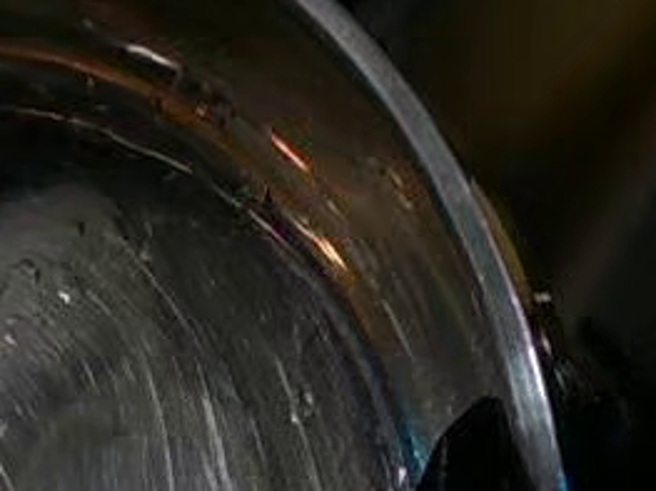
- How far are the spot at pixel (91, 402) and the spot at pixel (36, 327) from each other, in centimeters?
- 1.4 cm.
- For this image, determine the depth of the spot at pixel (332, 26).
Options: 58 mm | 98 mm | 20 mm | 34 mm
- 98 mm
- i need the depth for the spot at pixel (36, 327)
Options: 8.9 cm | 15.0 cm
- 15.0 cm
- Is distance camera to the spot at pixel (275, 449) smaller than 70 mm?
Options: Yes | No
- No
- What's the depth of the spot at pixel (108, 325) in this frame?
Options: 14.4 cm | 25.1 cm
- 14.4 cm
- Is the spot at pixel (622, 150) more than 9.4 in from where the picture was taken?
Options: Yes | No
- Yes
